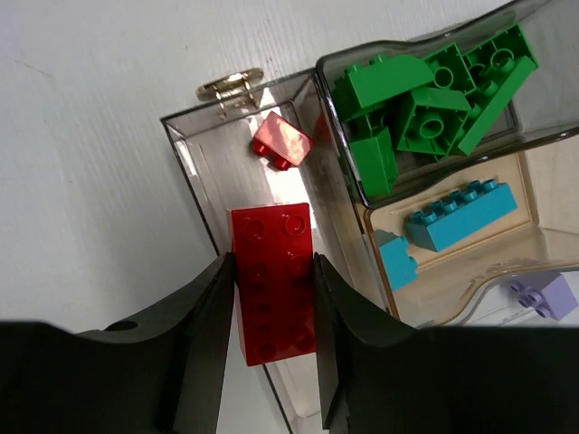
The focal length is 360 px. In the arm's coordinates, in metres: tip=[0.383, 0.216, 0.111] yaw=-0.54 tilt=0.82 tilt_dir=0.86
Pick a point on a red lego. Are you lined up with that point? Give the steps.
Red lego: at (270, 235)
Spot straight below the gripper: (274, 261)
Error right in the picture ≈ -0.003 m
Error up in the picture ≈ 0.013 m
Picture right, in the arm's axes = (cos(yaw), sin(yaw)) = (cos(-0.54), sin(-0.54)) = (0.858, -0.514)
Picture up, in the arm's axes = (-sin(yaw), cos(yaw)) = (0.514, 0.858)
Move = error right · picture right + error up · picture up = -0.003 · (0.858, -0.514) + 0.013 · (0.514, 0.858) = (0.004, 0.013) m
New position = tip + move = (0.383, 0.216) + (0.004, 0.013) = (0.387, 0.229) m
Distance to move = √(0.004² + 0.013²) = 0.014 m
Lined up (within 0.02 m)? 0.014 < 0.02, so yes
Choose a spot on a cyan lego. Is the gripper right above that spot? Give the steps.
Cyan lego: at (449, 221)
Spot straight below the gripper: (274, 261)
Error right in the picture ≈ 0.121 m
Error up in the picture ≈ 0.012 m
Picture right, in the arm's axes = (cos(yaw), sin(yaw)) = (cos(-0.54), sin(-0.54)) = (0.858, -0.514)
Picture up, in the arm's axes = (-sin(yaw), cos(yaw)) = (0.514, 0.858)
Move = error right · picture right + error up · picture up = 0.121 · (0.858, -0.514) + 0.012 · (0.514, 0.858) = (0.110, -0.052) m
New position = tip + move = (0.383, 0.216) + (0.110, -0.052) = (0.493, 0.164) m
Distance to move = √(0.110² + (-0.052)²) = 0.122 m
Lined up (within 0.02 m)? 0.122 ≥ 0.02, so no
